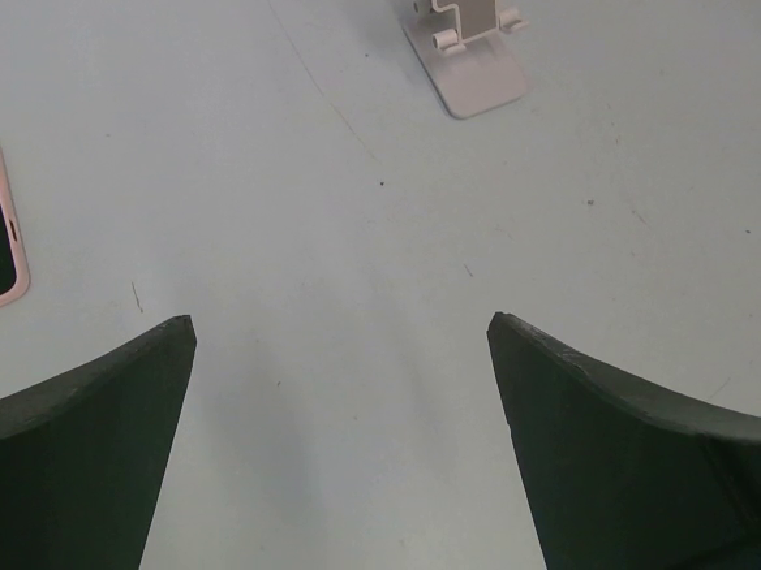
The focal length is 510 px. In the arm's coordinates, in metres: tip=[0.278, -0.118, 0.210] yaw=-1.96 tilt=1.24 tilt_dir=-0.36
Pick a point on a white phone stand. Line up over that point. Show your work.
White phone stand: at (458, 24)
Going straight down, the gripper lands at: (370, 394)
Gap right in the image ≈ 0.071 m
Gap up in the image ≈ 0.249 m
Image right, in the arm's axes = (cos(yaw), sin(yaw)) = (cos(-1.96), sin(-1.96)) = (-0.379, -0.925)
Image up, in the arm's axes = (-sin(yaw), cos(yaw)) = (0.925, -0.379)
Move = gap right * image right + gap up * image up = 0.071 * (-0.379, -0.925) + 0.249 * (0.925, -0.379) = (0.203, -0.160) m
Target = tip + move = (0.278, -0.118) + (0.203, -0.160) = (0.481, -0.278) m
Distance to move = sqrt(0.203^2 + (-0.160)^2) = 0.258 m
Lined up to begin with (within 0.02 m)? 0.258 >= 0.02, so no
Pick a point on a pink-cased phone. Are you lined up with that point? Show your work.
Pink-cased phone: at (0, 178)
Going straight down, the gripper lands at: (370, 394)
Gap right in the image ≈ -0.284 m
Gap up in the image ≈ 0.165 m
Image right, in the arm's axes = (cos(yaw), sin(yaw)) = (cos(-1.96), sin(-1.96)) = (-0.379, -0.925)
Image up, in the arm's axes = (-sin(yaw), cos(yaw)) = (0.925, -0.379)
Move = gap right * image right + gap up * image up = -0.284 * (-0.379, -0.925) + 0.165 * (0.925, -0.379) = (0.260, 0.200) m
Target = tip + move = (0.278, -0.118) + (0.260, 0.200) = (0.538, 0.082) m
Distance to move = sqrt(0.260^2 + 0.200^2) = 0.328 m
Lined up (within 0.02 m)? 0.328 >= 0.02, so no
